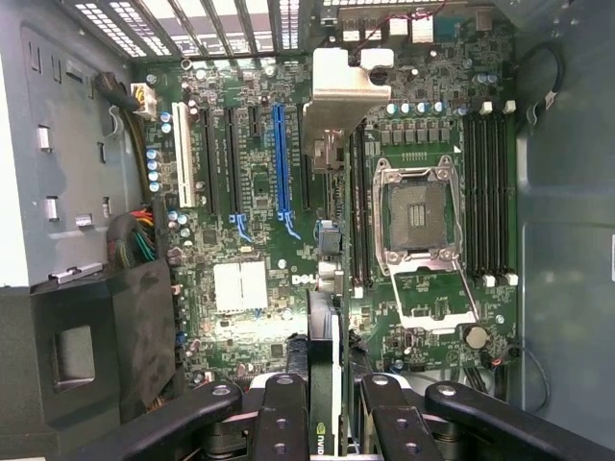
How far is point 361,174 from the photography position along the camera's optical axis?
0.33m

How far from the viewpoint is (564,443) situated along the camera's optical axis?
7.6 centimetres

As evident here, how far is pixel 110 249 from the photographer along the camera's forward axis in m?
0.26

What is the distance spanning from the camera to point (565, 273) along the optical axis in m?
0.28

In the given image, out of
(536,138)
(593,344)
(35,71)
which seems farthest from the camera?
(536,138)

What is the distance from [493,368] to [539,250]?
0.362 ft

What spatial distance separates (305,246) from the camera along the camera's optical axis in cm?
33.3

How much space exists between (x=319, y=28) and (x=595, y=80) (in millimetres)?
199

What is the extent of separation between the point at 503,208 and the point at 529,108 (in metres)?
0.09

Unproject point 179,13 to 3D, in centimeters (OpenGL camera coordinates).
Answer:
(-8.3, 14.4, -24.4)

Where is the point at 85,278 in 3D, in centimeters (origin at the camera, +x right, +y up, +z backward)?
(-13.1, -2.5, -22.1)

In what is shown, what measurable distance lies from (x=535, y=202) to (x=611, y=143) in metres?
0.08

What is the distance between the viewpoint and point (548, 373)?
310 millimetres

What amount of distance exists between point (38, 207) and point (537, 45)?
361 millimetres

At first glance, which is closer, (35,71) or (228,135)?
(35,71)

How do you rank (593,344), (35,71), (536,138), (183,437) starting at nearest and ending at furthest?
(183,437) < (35,71) < (593,344) < (536,138)

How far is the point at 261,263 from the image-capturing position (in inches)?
12.89

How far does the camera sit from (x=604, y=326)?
0.25m

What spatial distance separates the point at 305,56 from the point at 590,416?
1.160 feet

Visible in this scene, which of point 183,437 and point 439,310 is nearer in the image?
point 183,437

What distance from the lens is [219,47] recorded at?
0.980ft

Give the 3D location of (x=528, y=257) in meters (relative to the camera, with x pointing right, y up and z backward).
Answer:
(0.192, -0.020, -0.325)
